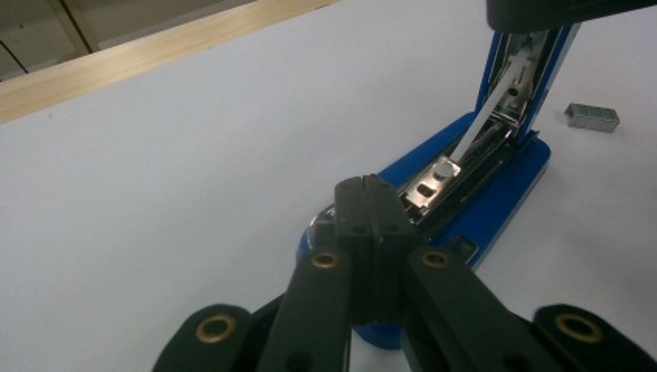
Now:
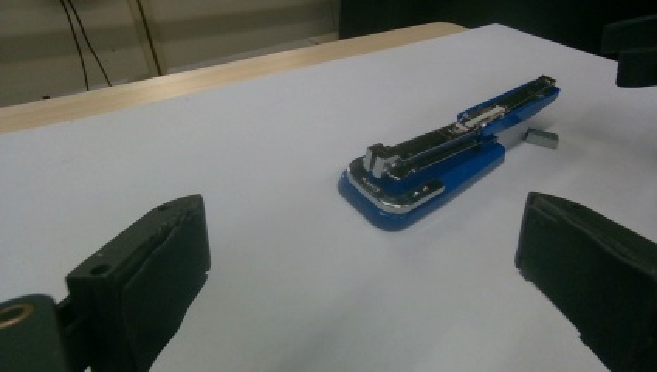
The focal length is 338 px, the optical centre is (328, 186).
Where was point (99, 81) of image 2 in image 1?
[11, 68]
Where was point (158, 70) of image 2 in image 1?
[87, 46]
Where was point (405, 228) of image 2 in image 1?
hidden
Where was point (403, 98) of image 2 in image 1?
[383, 73]
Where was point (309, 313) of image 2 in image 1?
out of view
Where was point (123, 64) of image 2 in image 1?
[39, 43]
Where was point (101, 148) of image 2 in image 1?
out of view
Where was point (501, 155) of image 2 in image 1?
[544, 163]
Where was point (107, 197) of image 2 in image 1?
out of view
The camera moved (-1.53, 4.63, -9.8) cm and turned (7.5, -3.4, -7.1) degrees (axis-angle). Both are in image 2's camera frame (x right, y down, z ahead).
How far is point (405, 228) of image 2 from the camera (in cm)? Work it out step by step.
In image 1: hidden, so can't triangulate
Estimated depth ≈ 20.6 cm
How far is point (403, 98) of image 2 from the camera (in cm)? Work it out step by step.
In image 1: (383, 73)
Lens distortion: small
With the camera's turn undone = (383, 73) rotated by (-7.5, 3.4, 7.1) degrees = (412, 128)
Shift in y = 128 - 98 = 30 px
Pixels from centre = 128 - 186 = -58 px
Depth = (focal length × move down - pixels from centre × move ahead) / shift = (338 × 4.63 - (-58) × (-9.8)) / 30 = (1564.94 - 568.4) / 30 = 996.54 / 30 = 33.2 cm
